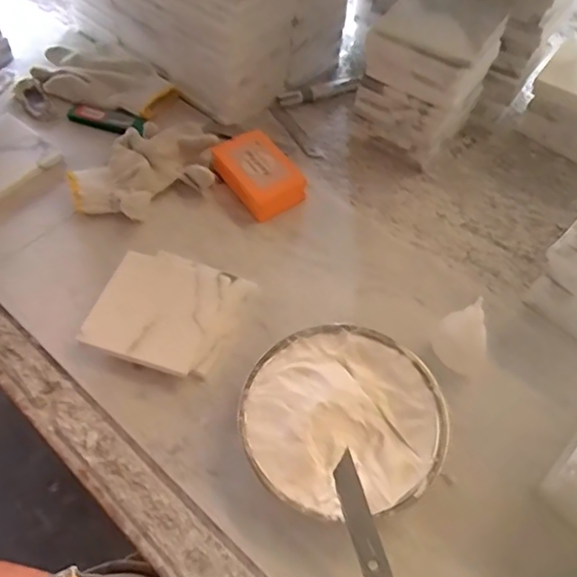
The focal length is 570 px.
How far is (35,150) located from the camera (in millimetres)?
618

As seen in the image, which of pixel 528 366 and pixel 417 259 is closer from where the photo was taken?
pixel 528 366

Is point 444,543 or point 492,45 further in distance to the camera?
point 492,45

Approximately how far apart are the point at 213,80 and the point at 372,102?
0.178 meters

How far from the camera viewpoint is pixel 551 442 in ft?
1.452

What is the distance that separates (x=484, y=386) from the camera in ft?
1.549

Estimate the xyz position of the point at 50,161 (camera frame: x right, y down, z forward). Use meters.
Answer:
(-0.259, -0.138, 0.615)

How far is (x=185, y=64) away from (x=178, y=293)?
30.3 cm

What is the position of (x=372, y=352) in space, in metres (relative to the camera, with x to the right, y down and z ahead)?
(0.067, 0.051, 0.452)

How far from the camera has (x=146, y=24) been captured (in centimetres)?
67.5

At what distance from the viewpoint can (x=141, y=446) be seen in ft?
1.483

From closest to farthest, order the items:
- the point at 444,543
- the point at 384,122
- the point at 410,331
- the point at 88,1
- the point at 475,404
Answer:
the point at 444,543 → the point at 475,404 → the point at 410,331 → the point at 384,122 → the point at 88,1

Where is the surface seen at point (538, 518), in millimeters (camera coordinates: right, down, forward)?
(184, 169, 416)

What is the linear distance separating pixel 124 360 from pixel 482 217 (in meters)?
0.387

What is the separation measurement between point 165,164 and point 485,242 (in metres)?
0.345

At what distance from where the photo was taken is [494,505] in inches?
16.55

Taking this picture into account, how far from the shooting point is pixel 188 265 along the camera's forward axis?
532 mm

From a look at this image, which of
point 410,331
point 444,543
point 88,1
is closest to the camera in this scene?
point 444,543

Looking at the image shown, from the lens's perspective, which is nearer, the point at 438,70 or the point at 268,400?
the point at 268,400

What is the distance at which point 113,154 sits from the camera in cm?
60.3

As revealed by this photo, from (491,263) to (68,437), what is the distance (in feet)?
1.371

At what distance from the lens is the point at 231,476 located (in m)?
0.434

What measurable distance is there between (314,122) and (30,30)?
0.404m
